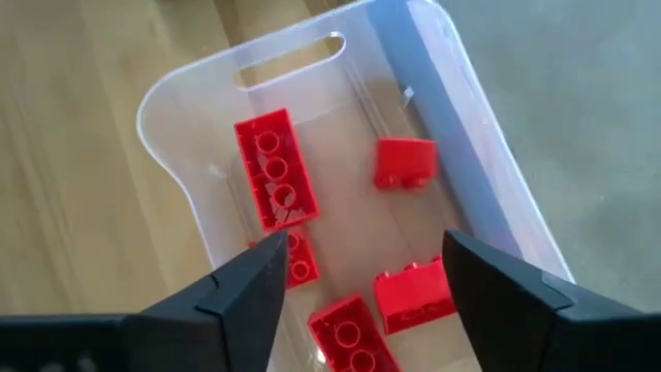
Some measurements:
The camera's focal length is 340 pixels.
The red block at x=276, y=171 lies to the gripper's left.
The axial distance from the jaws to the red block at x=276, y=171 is 3.3 in.
